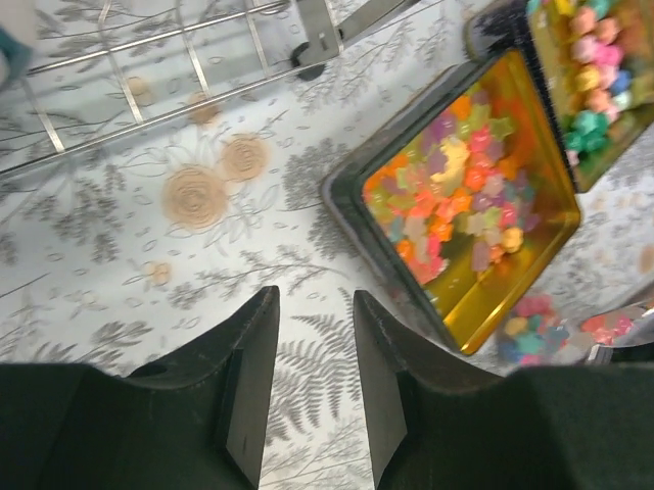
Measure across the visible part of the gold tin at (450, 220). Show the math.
Actual span ≈ 17.7 cm
Endpoints: (379, 274), (556, 140)
Apparent span = √((556 − 379)² + (274 − 140)²) = 222 px
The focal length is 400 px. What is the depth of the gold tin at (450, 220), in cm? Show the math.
Depth = focal length × actual span / apparent span = 400 × 17.7 / 222 = 31.9 cm
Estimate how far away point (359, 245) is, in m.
0.30
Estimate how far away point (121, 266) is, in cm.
23.9
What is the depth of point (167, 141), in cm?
24.0
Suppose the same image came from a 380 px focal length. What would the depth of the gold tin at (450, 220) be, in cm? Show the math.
Depth = focal length × actual span / apparent span = 380 × 17.7 / 222 = 30.3 cm
